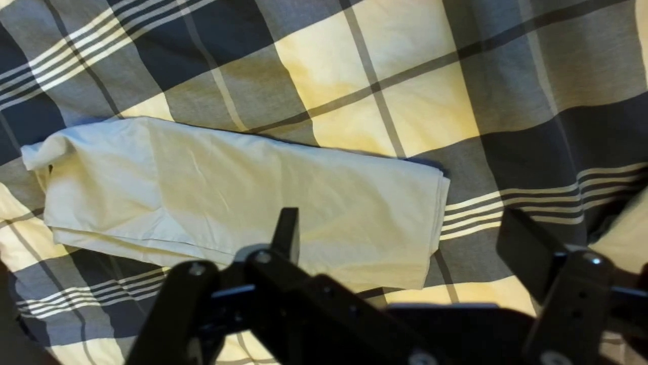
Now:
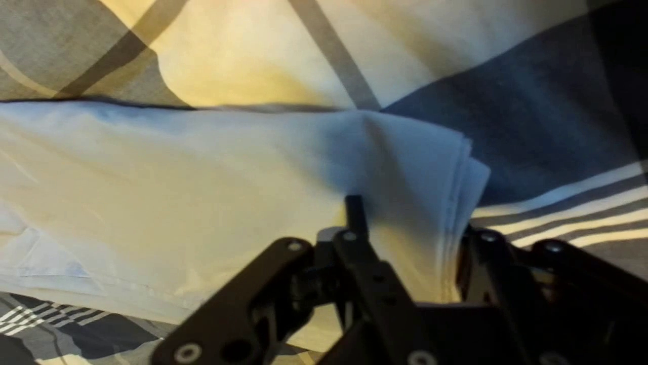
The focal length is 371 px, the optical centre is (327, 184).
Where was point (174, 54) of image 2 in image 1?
[323, 123]
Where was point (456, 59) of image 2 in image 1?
[438, 144]
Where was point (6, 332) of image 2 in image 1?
[39, 314]
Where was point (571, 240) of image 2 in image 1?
[476, 225]
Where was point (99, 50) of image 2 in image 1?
[286, 115]
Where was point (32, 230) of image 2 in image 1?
[165, 208]
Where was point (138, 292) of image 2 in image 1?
[231, 254]
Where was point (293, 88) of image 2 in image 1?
[372, 145]
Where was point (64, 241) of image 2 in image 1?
[187, 217]
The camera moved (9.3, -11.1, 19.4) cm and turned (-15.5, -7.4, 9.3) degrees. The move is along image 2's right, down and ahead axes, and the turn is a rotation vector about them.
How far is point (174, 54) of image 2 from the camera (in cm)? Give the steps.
Same point in image 1: (323, 123)
Lens distortion: small
Corrected for the turn = (323, 123) rotated by (15.5, 7.4, -9.3) degrees = (353, 9)
Parallax in x = 353 − 174 = 179 px
Pixels from centre = 353 − 327 = 26 px
Depth = (focal length × move right − pixels from centre × move ahead) ÷ parallax = (371 × 9.3 − 26 × 19.4) ÷ 179 = (3450.3 − 504.4) ÷ 179 = 2945.9 ÷ 179 = 16.5 cm
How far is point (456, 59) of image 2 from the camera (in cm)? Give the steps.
Same point in image 1: (438, 144)
Lens distortion: small
Corrected for the turn = (438, 144) rotated by (15.5, 7.4, -9.3) degrees = (486, 7)
Parallax in y = 7 − 59 = -52 px
Pixels from centre = 7 − 184 = -177 px
Depth = (focal length × move down − pixels from centre × move ahead) ÷ parallax = (371 × (-11.1) − (-177) × 19.4) ÷ (-52) = (-4118.1 − (-3433.8)) ÷ (-52) = -684.3 ÷ (-52) = 13.2 cm
